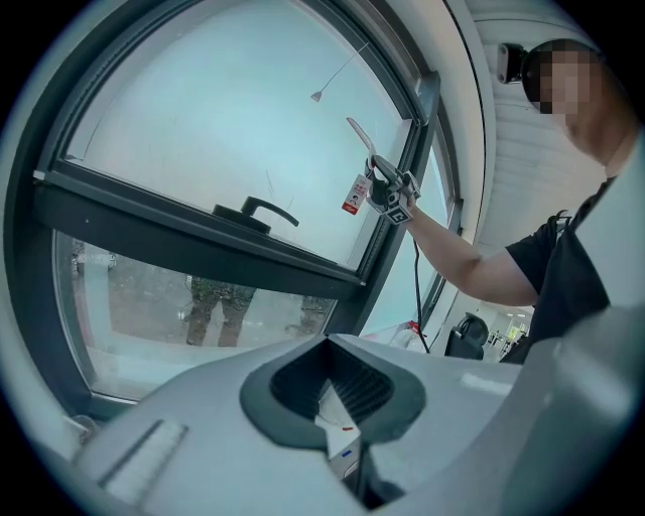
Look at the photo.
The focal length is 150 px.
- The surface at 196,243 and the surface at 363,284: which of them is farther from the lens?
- The surface at 363,284
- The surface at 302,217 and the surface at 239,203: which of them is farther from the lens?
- The surface at 302,217
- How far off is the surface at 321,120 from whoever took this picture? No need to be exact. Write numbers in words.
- Thirty-two centimetres
